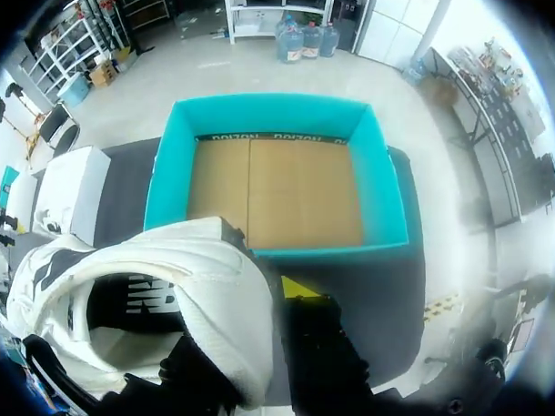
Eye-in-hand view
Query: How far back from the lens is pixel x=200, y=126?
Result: 0.387 m.
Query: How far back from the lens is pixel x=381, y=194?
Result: 0.328 m.
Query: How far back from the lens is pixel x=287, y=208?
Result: 0.408 m.
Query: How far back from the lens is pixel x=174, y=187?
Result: 0.326 m.
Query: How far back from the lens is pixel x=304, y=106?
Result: 0.344 m.
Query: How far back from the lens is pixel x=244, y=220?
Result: 0.395 m.
